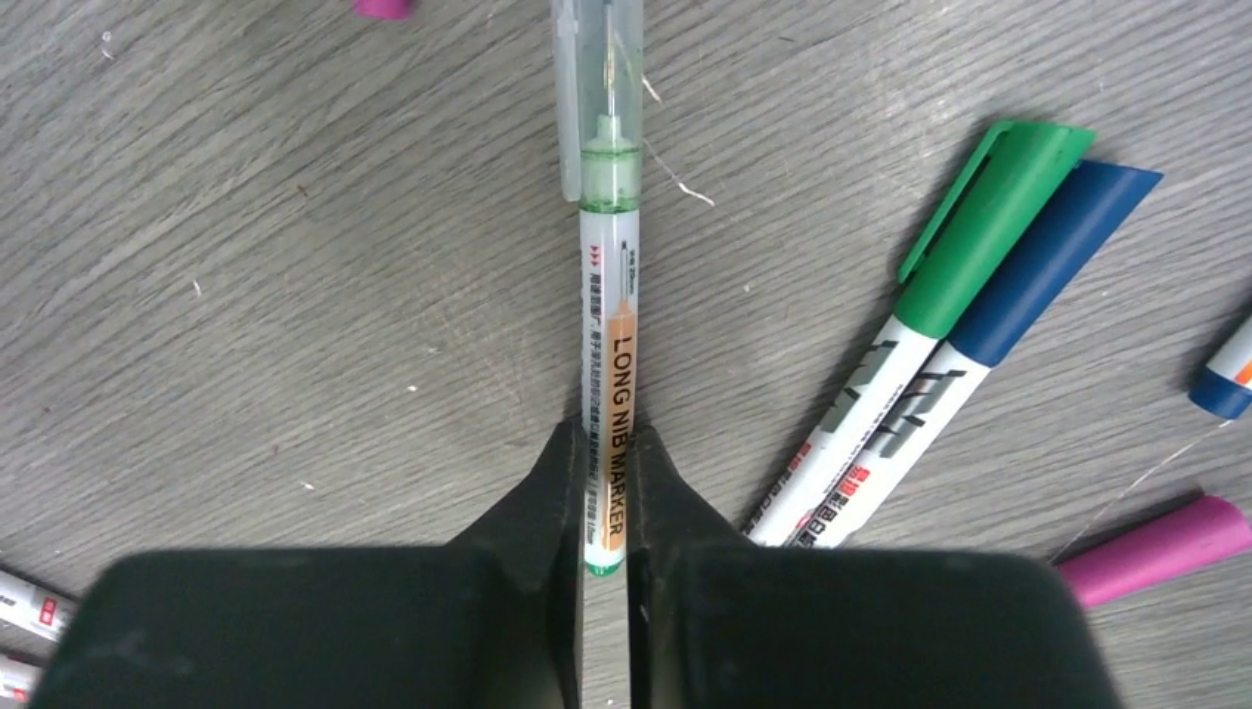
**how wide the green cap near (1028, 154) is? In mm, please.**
14 millimeters

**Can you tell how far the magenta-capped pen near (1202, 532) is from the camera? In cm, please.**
14.1 centimeters

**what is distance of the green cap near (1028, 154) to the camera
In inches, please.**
4.2 inches

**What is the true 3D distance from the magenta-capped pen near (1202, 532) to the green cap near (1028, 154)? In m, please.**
0.101 meters

